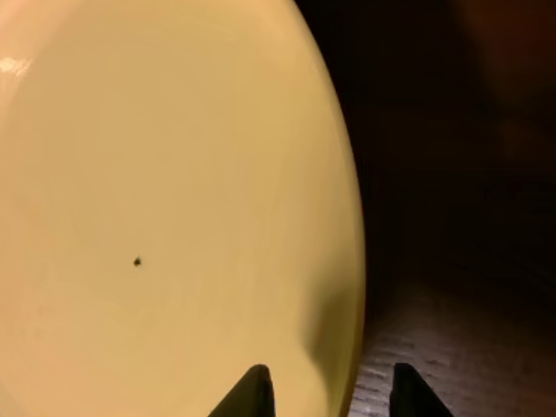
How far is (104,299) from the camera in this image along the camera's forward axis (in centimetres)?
14.9

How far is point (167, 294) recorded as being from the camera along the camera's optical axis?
0.454 ft

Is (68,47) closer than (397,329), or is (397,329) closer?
(397,329)

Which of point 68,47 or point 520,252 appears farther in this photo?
point 68,47

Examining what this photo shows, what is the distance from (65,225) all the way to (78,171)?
0.02 m

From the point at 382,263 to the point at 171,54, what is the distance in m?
0.08

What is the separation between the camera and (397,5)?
125 mm

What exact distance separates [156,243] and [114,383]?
1.76 inches

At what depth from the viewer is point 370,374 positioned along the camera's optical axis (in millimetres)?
131

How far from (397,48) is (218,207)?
2.45 inches

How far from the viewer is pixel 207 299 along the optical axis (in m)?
0.13

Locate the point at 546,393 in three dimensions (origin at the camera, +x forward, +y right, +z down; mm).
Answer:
(112, 67, 46)

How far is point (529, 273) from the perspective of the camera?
0.11 m

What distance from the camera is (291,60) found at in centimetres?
11.8

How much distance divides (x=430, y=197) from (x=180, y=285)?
2.82 inches

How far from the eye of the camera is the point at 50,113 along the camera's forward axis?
156 mm

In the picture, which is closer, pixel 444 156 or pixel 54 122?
pixel 444 156

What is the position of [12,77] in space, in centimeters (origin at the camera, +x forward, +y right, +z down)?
(16.2, -8.3, -4.1)

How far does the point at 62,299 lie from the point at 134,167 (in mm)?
50

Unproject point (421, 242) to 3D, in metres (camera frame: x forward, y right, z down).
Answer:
(0.124, 0.038, 0.009)

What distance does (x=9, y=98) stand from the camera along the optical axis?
0.537 ft
